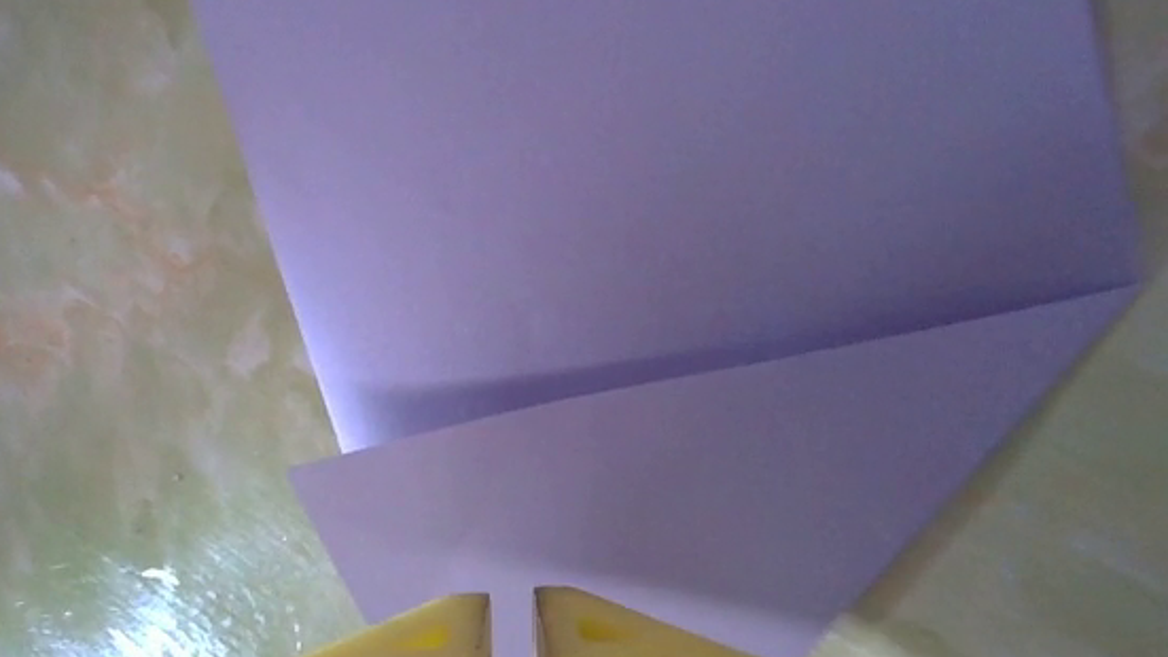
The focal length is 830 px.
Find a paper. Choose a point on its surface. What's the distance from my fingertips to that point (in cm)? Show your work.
Where the fingertips would meet: at (511, 627), depth ≈ 9.3 cm
Paper: at (662, 113), depth ≈ 9.9 cm
Ahead = object depth - fingertip depth = 9.9 - 9.3 = 0.6 cm
Right of the fingertips ≈ 1.8 cm
Down from the fingertips ≈ -5.9 cm
Straight-line distance = √(ahead² + right² + down²) = √(0.6² + 1.8² + (-5.9)²) = 6.2 cm
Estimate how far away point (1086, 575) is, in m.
0.084
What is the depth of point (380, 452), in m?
0.132
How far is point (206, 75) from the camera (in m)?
0.141
